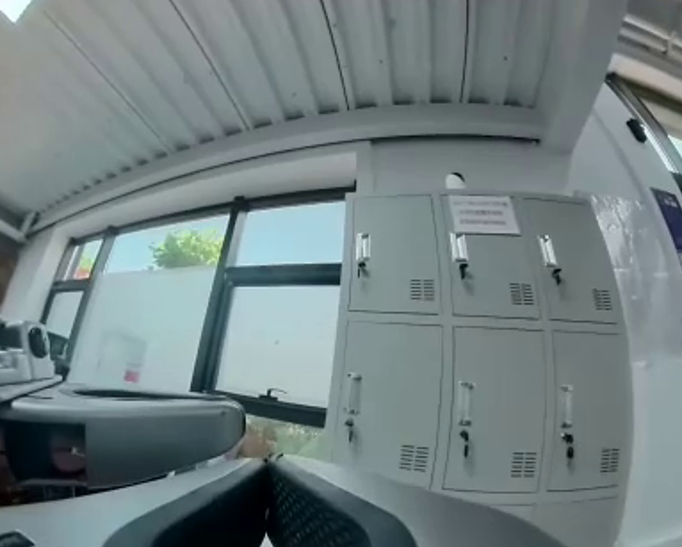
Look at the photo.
Operator: what depth is the spot at (353, 342) at
Report lengths in centimetres. Say it as you would aloud.
Robot: seventy-four centimetres
Operator: what depth is the spot at (280, 187) at
Report lengths in centimetres. Say it as you would aloud.
Robot: one hundred ninety-seven centimetres
Operator: what depth is the spot at (335, 293) at
Report lengths in centimetres. Say it as you would aloud.
Robot: one hundred sixty-one centimetres
Operator: what depth is the spot at (321, 244) at
Report lengths in centimetres. Say it as you would aloud.
Robot: one hundred seventy-nine centimetres
Operator: what depth is the spot at (134, 282) at
Report lengths in centimetres. Say it as you would aloud.
Robot: one hundred ninety-four centimetres
Operator: what depth is the spot at (61, 401) at
Report lengths in centimetres. Say it as you would aloud.
Robot: six centimetres
Operator: the spot at (125, 446) further than 3 centimetres from cam
True or false?
Robot: true
Operator: Please estimate how far the spot at (353, 342) lies from the spot at (321, 244). Report lengths in centimetres. Say it as you would aloud.
Robot: one hundred fourteen centimetres
